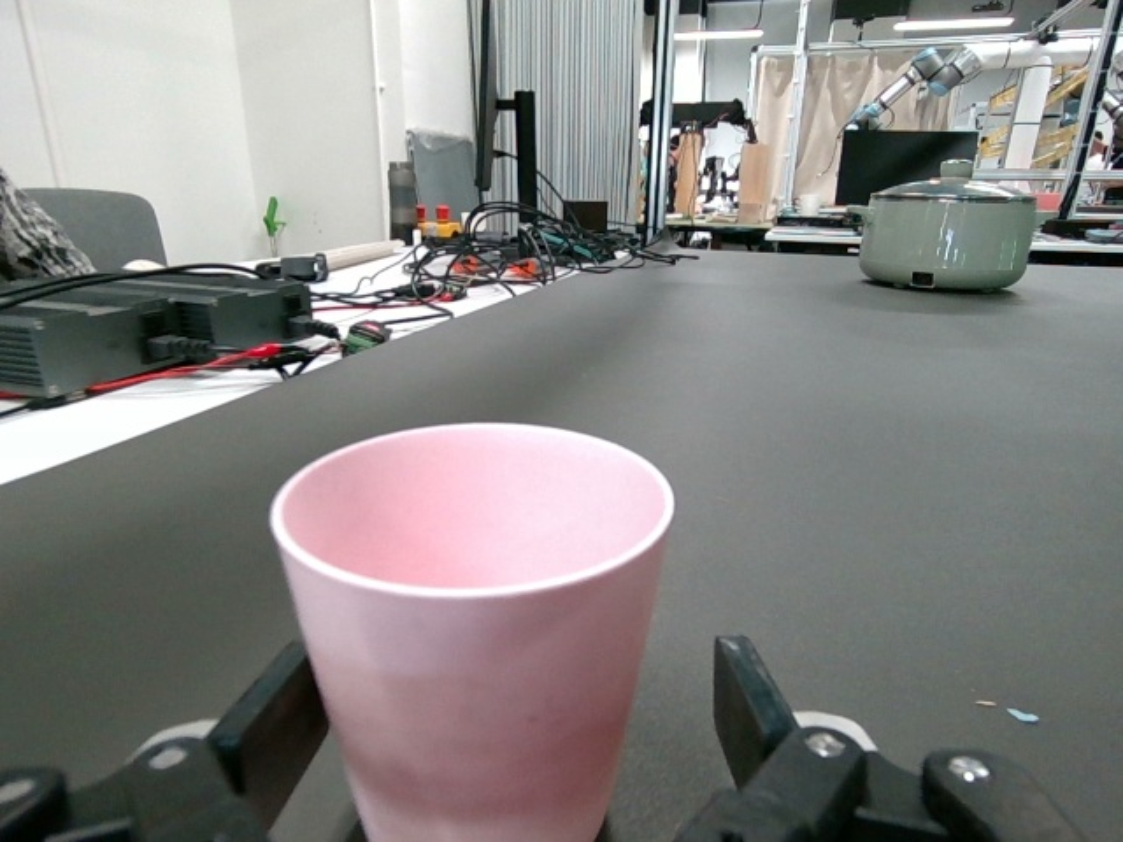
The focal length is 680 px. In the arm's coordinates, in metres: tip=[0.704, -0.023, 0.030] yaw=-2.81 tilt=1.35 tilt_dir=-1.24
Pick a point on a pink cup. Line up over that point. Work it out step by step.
Pink cup: pixel (474, 562)
Going straight down, the gripper lands at: (527, 769)
Error right in the image ≈ -0.012 m
Error up in the image ≈ 0.012 m
Image right, in the arm's axes = (cos(yaw), sin(yaw)) = (cos(-2.81), sin(-2.81)) = (-0.946, -0.326)
Image up, in the arm's axes = (-sin(yaw), cos(yaw)) = (0.326, -0.946)
Move = error right * image right + error up * image up = -0.012 * (-0.946, -0.326) + 0.012 * (0.326, -0.946) = (0.015, -0.007) m
Goal = tip + move = (0.704, -0.023) + (0.015, -0.007) = (0.719, -0.030) m
Distance to move = sqrt(0.015^2 + (-0.007)^2) = 0.017 m
Lined up before the move (within 0.02 m)? 0.017 < 0.02, so yes
